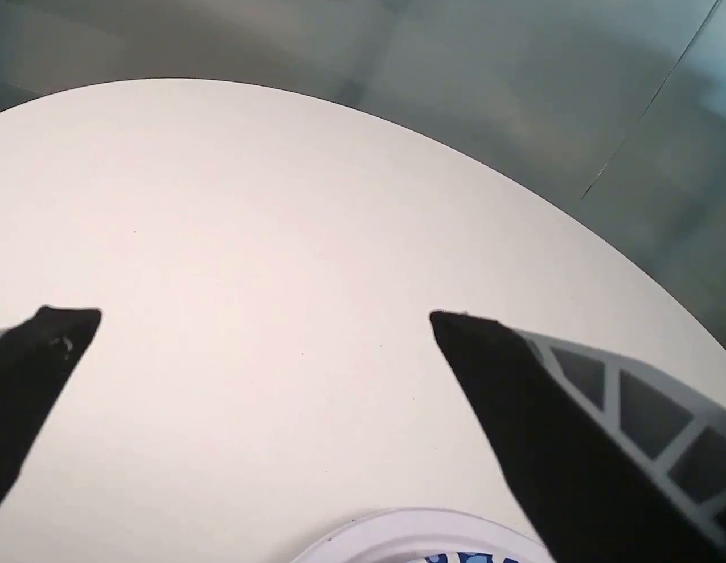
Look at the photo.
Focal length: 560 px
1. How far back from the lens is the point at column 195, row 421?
From the viewpoint of this photo, the point at column 195, row 421 is 308 mm away.
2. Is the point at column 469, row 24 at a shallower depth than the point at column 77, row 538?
nope
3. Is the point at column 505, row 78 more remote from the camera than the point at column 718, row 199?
nope
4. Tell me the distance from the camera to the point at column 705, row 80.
The z-distance from the camera to the point at column 705, row 80 is 895 mm.
